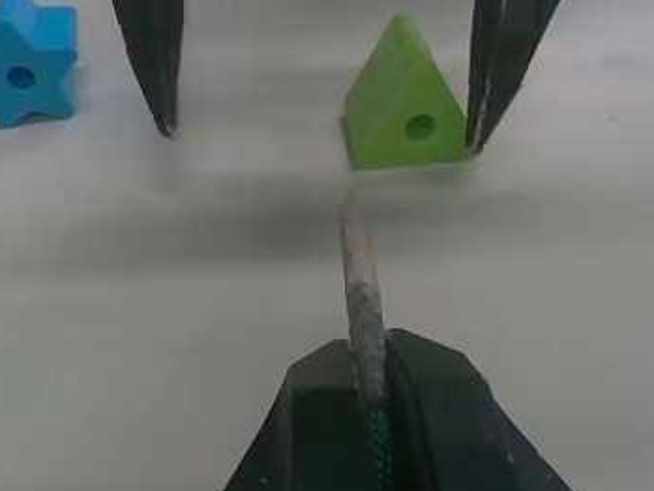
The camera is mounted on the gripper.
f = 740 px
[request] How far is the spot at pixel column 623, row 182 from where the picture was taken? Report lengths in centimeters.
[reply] 18.6 cm
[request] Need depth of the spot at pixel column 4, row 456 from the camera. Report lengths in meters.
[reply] 0.133 m
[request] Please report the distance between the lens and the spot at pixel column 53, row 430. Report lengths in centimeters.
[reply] 13.7 cm
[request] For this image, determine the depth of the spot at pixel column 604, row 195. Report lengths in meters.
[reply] 0.182 m
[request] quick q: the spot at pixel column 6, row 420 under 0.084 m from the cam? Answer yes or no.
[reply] No
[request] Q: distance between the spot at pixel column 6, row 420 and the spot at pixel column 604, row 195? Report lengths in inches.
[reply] 5.7 in
